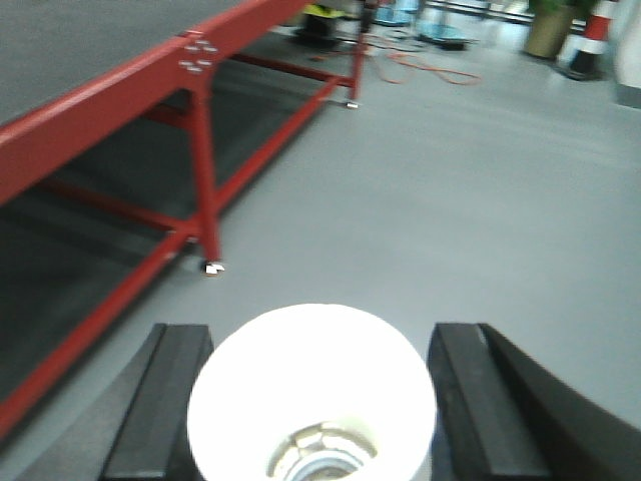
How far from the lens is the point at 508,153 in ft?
7.666

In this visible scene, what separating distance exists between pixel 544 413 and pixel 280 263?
5.371 ft

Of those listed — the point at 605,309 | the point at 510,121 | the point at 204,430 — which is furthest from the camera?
the point at 510,121

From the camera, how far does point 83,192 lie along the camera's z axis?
1.871 meters

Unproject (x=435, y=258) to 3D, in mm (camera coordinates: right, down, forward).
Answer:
(412, 122, 1781)

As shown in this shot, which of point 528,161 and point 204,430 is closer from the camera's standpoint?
point 204,430

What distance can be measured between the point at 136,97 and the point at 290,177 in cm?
108.5

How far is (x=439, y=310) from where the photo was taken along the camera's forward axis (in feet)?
5.253

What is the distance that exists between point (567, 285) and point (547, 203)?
18.01 inches

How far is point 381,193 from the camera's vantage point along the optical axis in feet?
6.705

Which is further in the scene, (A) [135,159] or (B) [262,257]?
(A) [135,159]

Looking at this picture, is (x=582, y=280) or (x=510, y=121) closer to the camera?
(x=582, y=280)

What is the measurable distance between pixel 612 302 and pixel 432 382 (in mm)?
1827

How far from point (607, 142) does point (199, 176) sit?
207.6cm

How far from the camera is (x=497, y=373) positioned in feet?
0.362

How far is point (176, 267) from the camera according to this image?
1670 mm

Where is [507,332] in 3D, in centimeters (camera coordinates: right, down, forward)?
(56.0, 32.4, 149.8)

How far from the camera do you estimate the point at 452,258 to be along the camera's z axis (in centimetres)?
178.7

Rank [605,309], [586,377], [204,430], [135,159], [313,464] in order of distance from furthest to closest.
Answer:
[135,159] → [605,309] → [586,377] → [313,464] → [204,430]

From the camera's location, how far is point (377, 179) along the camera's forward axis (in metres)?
2.120

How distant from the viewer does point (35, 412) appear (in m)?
1.268

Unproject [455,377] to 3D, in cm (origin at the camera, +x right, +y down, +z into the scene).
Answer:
(3.0, 3.4, 11.1)

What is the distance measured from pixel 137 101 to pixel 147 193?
974mm
